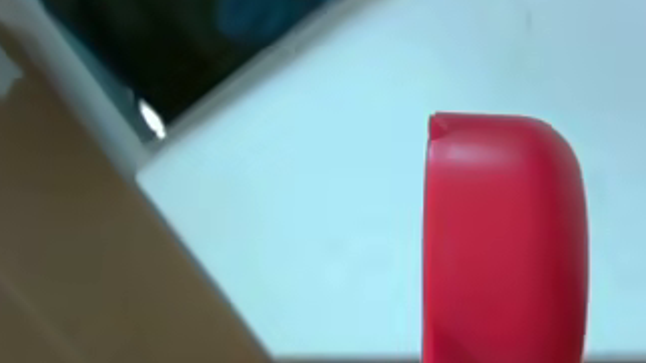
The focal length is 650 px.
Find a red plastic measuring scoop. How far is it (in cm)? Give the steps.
Location: (506, 211)
Edge pixels: (424, 292), (586, 297)
Size in the image = √((586 − 424)² + (297 − 292)²) = 162 px
Physical size ≈ 2.5 cm
Depth = focal length × physical size / size in the image = 650 × 2.5 / 162 = 10.0 cm
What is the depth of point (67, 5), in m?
0.909
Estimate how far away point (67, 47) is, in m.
0.908
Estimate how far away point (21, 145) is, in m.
0.890
